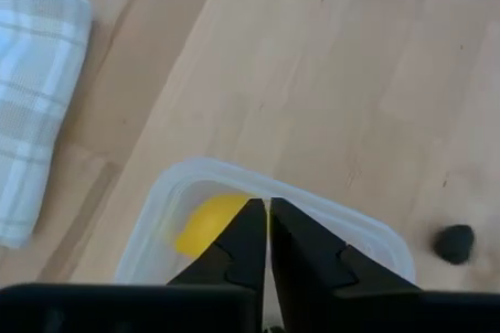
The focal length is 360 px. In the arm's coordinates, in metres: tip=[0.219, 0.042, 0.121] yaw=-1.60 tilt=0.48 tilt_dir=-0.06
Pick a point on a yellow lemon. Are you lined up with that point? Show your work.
Yellow lemon: pixel (212, 216)
Spot straight below the gripper: (237, 206)
Gap right in the picture: about -0.015 m
Gap up in the picture: about -0.005 m
Picture right, in the arm's axes = (cos(yaw), sin(yaw)) = (cos(-1.60), sin(-1.60)) = (-0.029, -1.000)
Picture up, in the arm's axes = (-sin(yaw), cos(yaw)) = (1.000, -0.029)
Move = gap right * picture right + gap up * picture up = -0.015 * (-0.029, -1.000) + (-0.005) * (1.000, -0.029) = (-0.005, 0.015) m
Target = tip + move = (0.219, 0.042) + (-0.005, 0.015) = (0.214, 0.057) m
Length of the move = sqrt((-0.005)^2 + 0.015^2) = 0.016 m
Lined up (within 0.02 m)? 0.016 < 0.02, so yes
